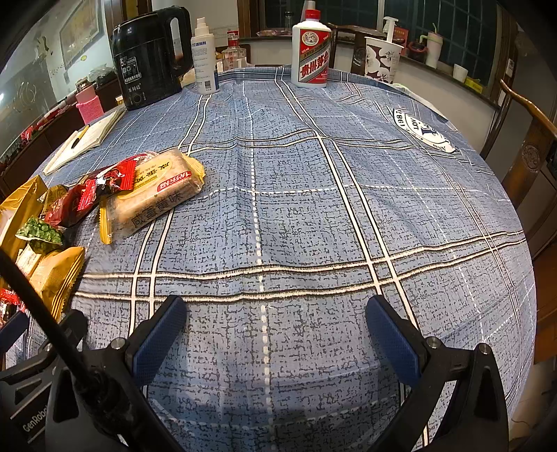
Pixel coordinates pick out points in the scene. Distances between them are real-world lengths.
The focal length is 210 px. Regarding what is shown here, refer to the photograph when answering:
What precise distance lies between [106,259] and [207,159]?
0.467 ft

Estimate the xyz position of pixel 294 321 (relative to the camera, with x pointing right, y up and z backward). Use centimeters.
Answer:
(1.0, -4.9, -11.5)

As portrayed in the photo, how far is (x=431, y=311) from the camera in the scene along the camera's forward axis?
11.1cm

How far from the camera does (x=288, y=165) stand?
19.6 cm

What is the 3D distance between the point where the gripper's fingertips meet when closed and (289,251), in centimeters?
3.0

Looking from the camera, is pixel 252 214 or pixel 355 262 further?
pixel 252 214

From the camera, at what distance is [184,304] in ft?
0.37

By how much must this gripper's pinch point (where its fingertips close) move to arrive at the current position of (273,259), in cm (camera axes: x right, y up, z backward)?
(-0.3, 2.1, -1.0)

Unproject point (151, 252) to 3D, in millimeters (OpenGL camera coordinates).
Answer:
(-95, -13, -145)

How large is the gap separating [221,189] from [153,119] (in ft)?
0.96

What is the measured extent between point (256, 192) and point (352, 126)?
0.580 ft

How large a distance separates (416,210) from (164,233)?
0.22 m

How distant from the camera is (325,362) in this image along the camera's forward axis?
100 mm

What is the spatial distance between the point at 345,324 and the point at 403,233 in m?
0.09

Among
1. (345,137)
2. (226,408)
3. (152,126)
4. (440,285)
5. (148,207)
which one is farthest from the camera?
(152,126)

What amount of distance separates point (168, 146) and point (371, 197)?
0.814 ft

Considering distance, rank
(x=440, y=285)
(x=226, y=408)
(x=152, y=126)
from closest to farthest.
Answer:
1. (x=226, y=408)
2. (x=440, y=285)
3. (x=152, y=126)

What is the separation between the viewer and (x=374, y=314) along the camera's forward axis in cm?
10.0

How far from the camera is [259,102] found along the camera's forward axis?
29.9cm

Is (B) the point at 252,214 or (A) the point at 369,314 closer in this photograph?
(A) the point at 369,314

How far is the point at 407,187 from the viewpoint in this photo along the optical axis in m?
0.18

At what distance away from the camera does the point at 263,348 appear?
10.6 cm

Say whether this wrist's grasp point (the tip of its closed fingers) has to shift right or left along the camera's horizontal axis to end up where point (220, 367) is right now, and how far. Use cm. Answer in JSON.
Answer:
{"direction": "left", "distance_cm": 3.2}

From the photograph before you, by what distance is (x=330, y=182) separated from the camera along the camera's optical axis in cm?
18.1

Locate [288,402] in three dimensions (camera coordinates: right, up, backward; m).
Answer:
(0.006, -0.088, -0.088)

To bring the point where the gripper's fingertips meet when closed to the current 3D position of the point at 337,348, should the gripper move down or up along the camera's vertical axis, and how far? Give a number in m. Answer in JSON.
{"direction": "down", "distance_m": 0.027}

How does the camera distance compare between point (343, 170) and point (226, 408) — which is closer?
point (226, 408)
